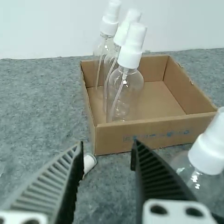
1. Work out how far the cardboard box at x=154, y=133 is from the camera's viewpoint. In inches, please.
The camera is 10.1 in from the cardboard box at x=154, y=133.
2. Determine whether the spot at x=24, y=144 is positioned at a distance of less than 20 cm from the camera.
No.
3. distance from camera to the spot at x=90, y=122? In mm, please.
The camera is 278 mm from the spot at x=90, y=122.
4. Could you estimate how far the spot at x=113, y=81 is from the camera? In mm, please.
Maybe 240 mm.
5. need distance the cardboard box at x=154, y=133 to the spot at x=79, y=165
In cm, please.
approx 15.8 cm
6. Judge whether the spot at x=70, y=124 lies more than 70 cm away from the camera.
No.
